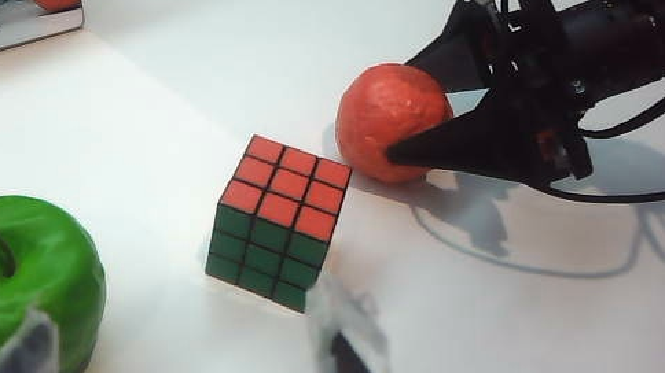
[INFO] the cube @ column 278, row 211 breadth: 5.6 centimeters
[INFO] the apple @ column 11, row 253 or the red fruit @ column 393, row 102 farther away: the red fruit
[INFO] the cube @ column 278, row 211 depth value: 30.0 centimeters
